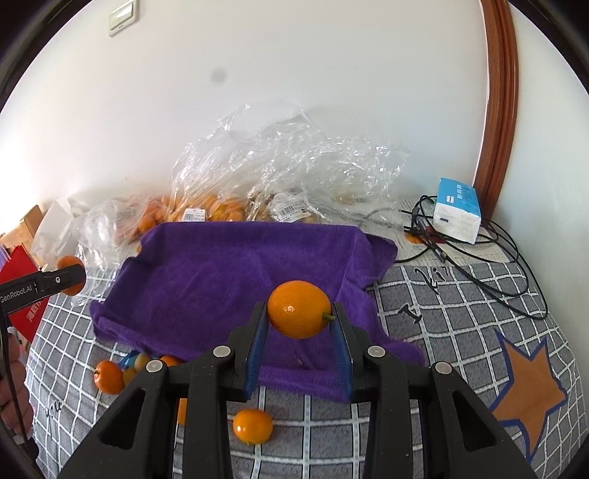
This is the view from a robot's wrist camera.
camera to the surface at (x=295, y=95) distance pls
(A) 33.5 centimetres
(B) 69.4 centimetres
(A) 33.5 centimetres
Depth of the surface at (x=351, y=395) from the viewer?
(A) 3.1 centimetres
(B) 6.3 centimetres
(B) 6.3 centimetres
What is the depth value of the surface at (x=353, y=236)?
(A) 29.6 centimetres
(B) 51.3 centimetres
(A) 29.6 centimetres
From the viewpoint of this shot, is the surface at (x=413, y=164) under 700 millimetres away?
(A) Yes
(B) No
(A) Yes
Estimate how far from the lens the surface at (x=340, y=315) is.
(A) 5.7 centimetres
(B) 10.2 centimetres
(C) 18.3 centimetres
(B) 10.2 centimetres
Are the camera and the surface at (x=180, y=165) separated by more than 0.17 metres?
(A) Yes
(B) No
(A) Yes
